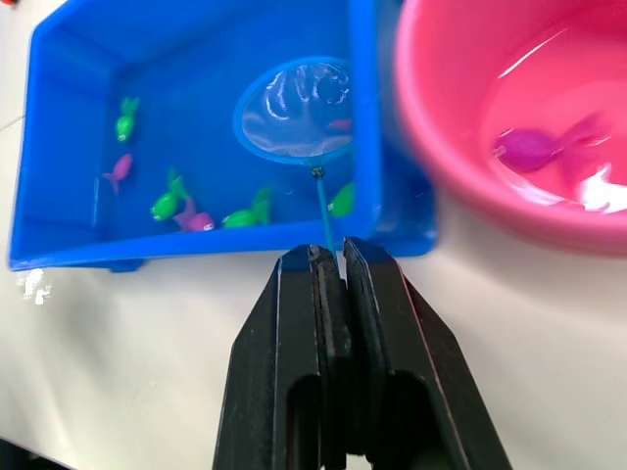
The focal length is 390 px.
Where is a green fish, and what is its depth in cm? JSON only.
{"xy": [124, 126], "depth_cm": 31.0}
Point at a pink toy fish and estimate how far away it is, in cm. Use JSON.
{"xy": [122, 166], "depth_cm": 30.7}
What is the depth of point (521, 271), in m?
0.163
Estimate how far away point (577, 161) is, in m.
0.151
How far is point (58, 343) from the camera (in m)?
0.351
